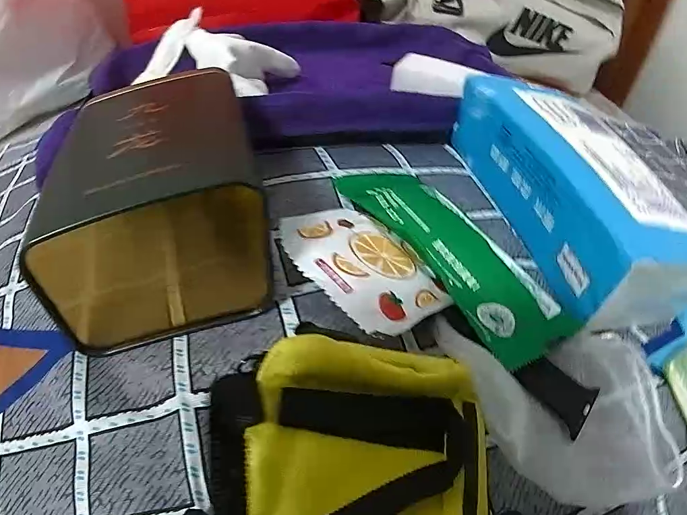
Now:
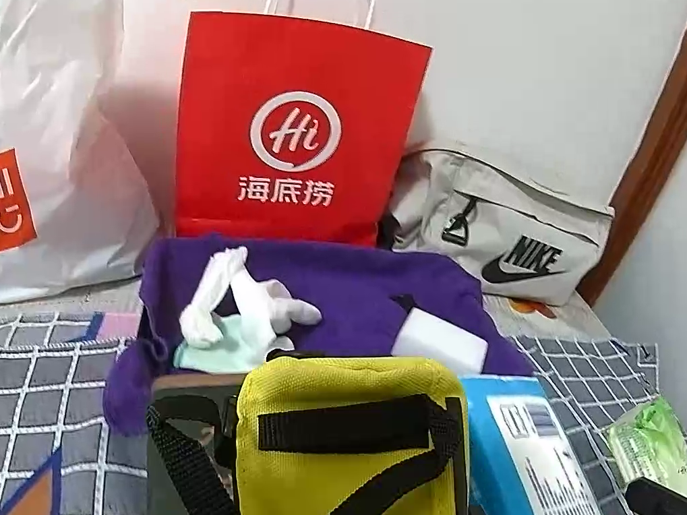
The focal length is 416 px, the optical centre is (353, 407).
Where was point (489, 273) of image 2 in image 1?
[494, 45]
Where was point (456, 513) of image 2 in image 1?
on the gripper
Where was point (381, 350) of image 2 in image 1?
[377, 94]
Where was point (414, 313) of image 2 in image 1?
[406, 55]
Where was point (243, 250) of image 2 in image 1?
[196, 14]
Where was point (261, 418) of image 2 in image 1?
moved
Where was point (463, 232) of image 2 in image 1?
[456, 3]
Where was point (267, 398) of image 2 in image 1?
moved
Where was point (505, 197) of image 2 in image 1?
out of view
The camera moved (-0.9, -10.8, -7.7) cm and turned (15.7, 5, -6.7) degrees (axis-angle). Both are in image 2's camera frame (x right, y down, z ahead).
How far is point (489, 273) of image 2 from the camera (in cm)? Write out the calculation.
In image 1: (494, 45)
Lens distortion: too large to triangulate
Depth by eye ≈ 48.8 cm
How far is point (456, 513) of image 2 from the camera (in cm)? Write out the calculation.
In image 1: it moves with the camera, so can't triangulate
Depth by eye ≈ 9.9 cm
